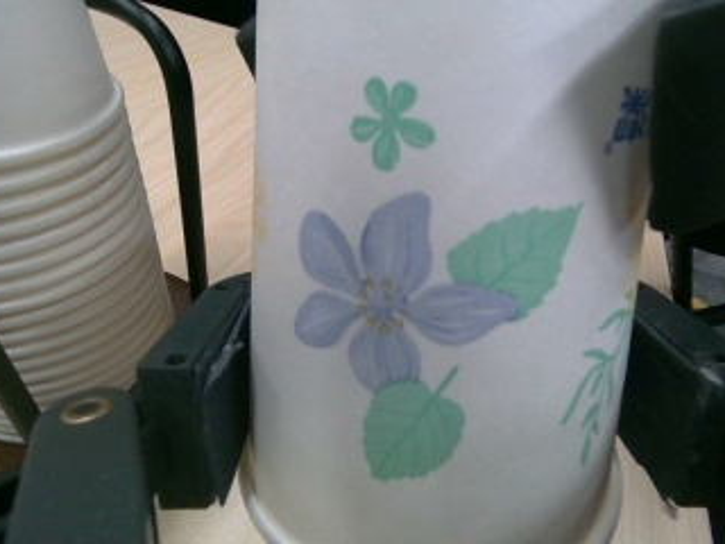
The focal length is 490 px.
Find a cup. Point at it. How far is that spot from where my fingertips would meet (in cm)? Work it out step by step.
Where the fingertips would meet: pixel (418, 304), depth ~ 11.4 cm
Cup: pixel (451, 112), depth ~ 4.5 cm
Forward = object depth - fingertip depth = 4.5 - 11.4 = -6.9 cm
Right of the fingertips ~ -0.3 cm
Down from the fingertips ~ -2.2 cm
Straight-line distance = sqrt(forward**2 + right**2 + down**2) = sqrt((-6.9)**2 + (-0.3)**2 + (-2.2)**2) = 7.2 cm
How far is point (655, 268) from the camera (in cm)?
31.3
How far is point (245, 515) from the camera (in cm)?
16.2
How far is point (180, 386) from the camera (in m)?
0.059
